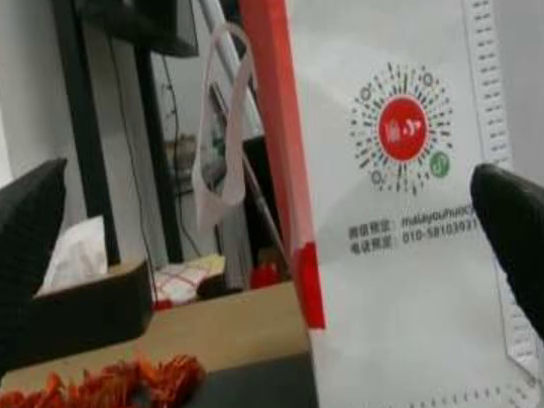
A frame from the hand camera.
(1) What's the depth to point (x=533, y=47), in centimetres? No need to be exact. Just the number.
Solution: 21
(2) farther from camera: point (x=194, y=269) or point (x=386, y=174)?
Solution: point (x=194, y=269)
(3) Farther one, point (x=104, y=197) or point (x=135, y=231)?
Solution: point (x=135, y=231)
